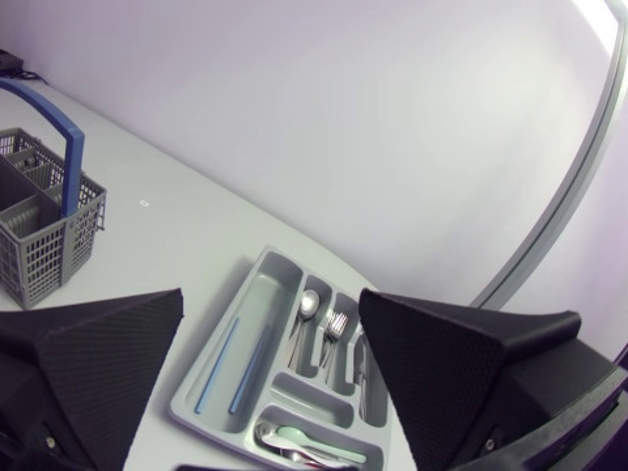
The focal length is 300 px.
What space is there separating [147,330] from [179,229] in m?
0.494

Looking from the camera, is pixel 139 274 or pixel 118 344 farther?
pixel 139 274

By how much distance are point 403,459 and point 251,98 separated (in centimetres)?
83.2

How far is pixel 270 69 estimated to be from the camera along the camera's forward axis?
0.652m

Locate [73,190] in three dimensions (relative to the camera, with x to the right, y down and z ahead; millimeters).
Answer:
(-232, -42, 218)

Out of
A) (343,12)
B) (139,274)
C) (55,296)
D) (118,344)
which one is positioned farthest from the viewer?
(343,12)

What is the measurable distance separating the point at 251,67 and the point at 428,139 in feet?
1.603

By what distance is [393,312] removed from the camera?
0.087 m

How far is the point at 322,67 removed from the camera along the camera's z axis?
64.6 centimetres

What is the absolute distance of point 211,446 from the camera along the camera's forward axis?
249 mm

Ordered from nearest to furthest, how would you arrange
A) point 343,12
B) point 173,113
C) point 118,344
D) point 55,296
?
point 118,344, point 55,296, point 343,12, point 173,113

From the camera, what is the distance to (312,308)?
1.738 feet

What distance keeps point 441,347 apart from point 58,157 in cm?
44.8

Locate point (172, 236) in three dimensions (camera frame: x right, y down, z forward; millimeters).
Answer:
(-253, 3, 491)

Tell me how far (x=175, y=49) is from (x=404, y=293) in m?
0.987

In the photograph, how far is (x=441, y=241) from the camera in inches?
32.59

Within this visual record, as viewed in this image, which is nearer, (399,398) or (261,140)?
(399,398)

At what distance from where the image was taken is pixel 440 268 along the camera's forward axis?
34.08 inches

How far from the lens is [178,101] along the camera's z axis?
2.245 ft

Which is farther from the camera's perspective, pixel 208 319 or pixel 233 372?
pixel 208 319

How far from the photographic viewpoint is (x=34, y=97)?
175 millimetres

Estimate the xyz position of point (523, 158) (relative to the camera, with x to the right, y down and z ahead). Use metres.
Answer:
(0.639, -0.213, 0.707)

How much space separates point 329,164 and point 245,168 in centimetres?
22.2
